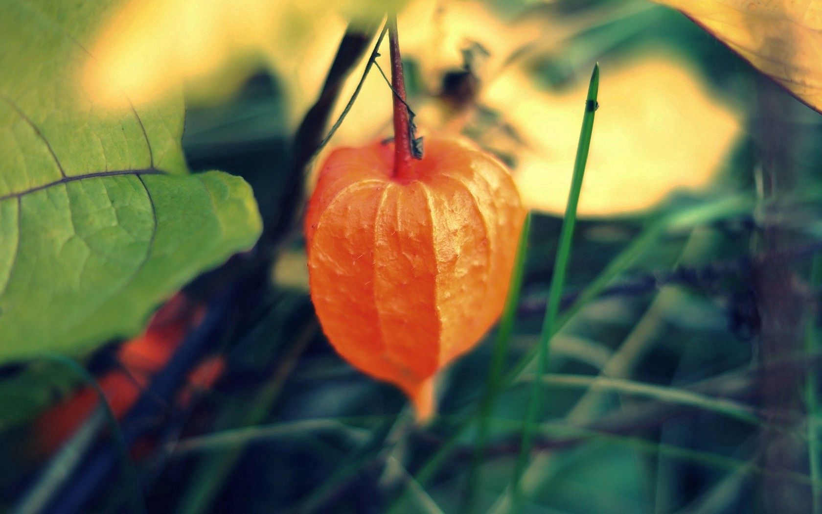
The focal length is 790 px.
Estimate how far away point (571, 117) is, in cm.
25.3
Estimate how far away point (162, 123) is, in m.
0.135
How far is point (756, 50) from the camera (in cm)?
13.0
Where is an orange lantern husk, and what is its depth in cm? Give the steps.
Position in the image: (411, 257)
Endpoints: (386, 381), (433, 139)
Size in pixels = sqrt((433 - 386)^2 + (381 - 139)^2) = 247 px
Real size ≈ 4.3 cm
Distance = focal length * real size / size in pixels = 790 * 4.3 / 247 = 13.8 cm
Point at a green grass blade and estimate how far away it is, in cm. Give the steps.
Position in the image: (557, 285)
Endpoints: (514, 508), (597, 64)
Size in pixels = sqrt((597 - 514)^2 + (508 - 64)^2) = 452 px
Real size ≈ 9.8 cm
Distance = focal length * real size / size in pixels = 790 * 9.8 / 452 = 17.1 cm
